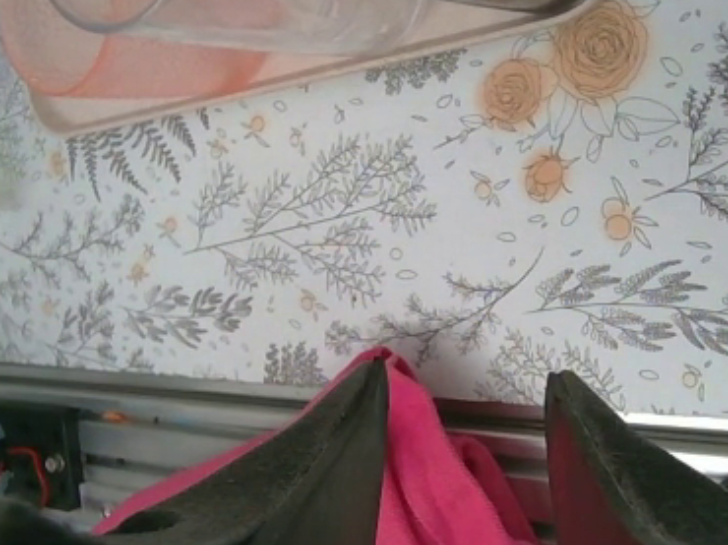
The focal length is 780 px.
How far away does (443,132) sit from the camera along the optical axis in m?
0.348

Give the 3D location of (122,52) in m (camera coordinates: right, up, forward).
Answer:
(-0.095, 0.088, 0.324)

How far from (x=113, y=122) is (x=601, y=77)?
292 mm

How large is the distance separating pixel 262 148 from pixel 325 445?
12.85 inches

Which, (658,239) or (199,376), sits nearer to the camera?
(658,239)

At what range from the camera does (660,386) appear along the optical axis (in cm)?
29.9

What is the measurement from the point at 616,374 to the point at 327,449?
23.6cm

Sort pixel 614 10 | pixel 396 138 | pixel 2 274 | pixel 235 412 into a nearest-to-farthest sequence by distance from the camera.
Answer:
pixel 614 10
pixel 396 138
pixel 235 412
pixel 2 274

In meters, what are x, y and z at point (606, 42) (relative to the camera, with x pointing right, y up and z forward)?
(0.096, 0.092, 0.298)

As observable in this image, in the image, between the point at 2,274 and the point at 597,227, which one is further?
the point at 2,274

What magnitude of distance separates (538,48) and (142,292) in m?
0.284

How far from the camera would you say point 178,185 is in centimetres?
45.6

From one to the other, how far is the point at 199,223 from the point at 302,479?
37.0cm

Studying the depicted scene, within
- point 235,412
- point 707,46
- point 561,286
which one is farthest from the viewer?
point 235,412

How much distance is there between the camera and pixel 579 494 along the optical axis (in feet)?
0.309

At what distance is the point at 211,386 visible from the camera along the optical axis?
1.504 ft

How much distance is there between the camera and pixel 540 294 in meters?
0.328

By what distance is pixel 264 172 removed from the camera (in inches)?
16.34

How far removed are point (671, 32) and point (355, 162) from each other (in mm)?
159

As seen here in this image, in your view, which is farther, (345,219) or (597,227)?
(345,219)

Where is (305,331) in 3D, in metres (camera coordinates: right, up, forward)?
(-0.029, -0.031, 0.410)

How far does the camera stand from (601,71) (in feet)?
0.988

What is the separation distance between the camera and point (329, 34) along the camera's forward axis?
317mm
